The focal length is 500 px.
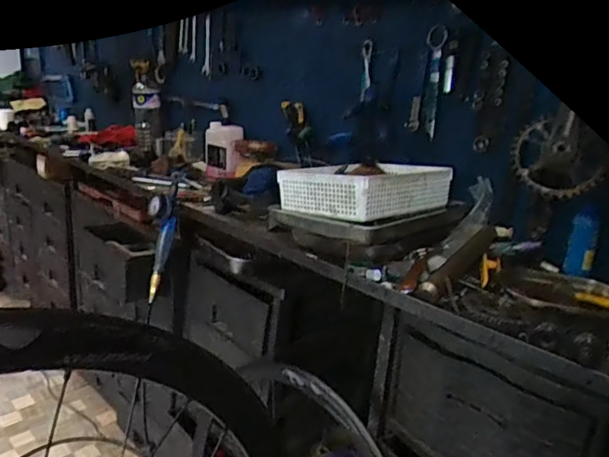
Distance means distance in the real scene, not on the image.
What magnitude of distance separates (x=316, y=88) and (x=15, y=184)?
1.556 meters

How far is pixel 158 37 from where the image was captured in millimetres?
1940

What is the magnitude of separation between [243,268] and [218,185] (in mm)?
240

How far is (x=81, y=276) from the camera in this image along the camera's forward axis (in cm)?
188.0

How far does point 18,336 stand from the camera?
0.292 metres

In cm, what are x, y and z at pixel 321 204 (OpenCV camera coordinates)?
(3.3, -4.7, 98.7)

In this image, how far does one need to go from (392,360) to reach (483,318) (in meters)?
0.208

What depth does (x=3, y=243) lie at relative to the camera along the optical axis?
2526 mm

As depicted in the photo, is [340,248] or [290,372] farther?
[290,372]

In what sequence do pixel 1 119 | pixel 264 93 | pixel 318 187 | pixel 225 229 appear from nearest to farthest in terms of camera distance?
pixel 318 187 → pixel 225 229 → pixel 264 93 → pixel 1 119

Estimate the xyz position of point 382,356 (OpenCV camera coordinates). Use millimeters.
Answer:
(141, 232, 913)

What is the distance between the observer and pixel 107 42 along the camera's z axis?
86.06 inches

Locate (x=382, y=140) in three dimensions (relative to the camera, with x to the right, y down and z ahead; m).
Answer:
(0.198, -0.221, 1.269)

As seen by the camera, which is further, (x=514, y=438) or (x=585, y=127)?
(x=585, y=127)

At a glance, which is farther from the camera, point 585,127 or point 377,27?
point 377,27

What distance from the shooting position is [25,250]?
2311 millimetres

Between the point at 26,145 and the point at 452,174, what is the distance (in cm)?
176.3

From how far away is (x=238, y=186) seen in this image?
125.8 centimetres

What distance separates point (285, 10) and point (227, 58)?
28.1 centimetres

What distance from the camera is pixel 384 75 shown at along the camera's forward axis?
1286 mm

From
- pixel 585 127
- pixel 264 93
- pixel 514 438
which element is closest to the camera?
pixel 514 438

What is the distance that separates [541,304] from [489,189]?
1.133ft

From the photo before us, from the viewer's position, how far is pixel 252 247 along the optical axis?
1.129m
